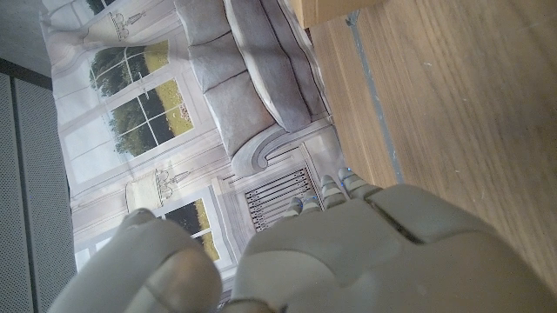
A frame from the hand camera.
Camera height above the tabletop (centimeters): 12
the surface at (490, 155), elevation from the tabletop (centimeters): 0
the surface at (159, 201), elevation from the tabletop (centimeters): 55
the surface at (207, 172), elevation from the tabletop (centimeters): 39
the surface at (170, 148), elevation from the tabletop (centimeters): 49
